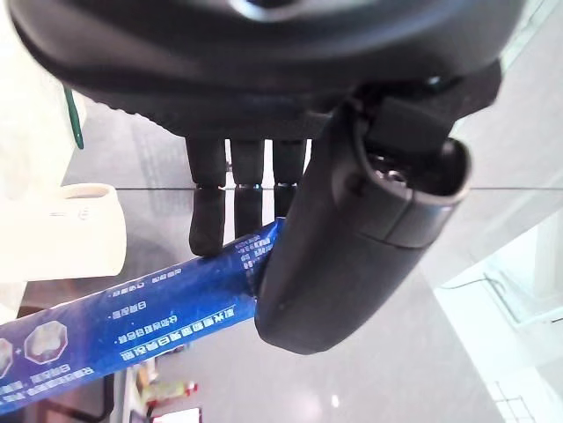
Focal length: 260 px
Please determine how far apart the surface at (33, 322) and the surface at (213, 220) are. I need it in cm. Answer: 7.6 centimeters
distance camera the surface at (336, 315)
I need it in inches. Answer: 2.9 inches
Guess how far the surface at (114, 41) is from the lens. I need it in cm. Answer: 4.1 centimeters
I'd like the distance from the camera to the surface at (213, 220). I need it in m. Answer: 0.125 meters
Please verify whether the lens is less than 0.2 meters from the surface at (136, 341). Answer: Yes
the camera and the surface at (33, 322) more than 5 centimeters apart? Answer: Yes
